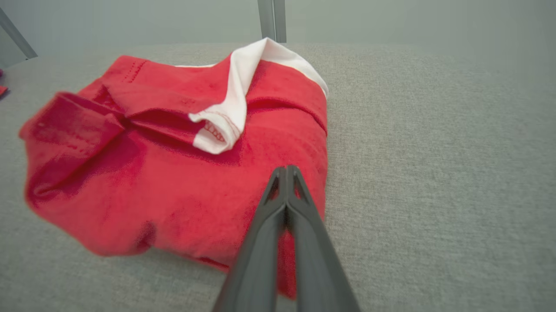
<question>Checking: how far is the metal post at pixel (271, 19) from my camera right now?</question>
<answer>0.604 metres.</answer>
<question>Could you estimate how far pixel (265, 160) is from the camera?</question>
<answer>0.112 metres.</answer>
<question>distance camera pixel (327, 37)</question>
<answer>0.616 metres.</answer>
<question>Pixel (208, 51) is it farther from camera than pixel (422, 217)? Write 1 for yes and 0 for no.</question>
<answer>1</answer>
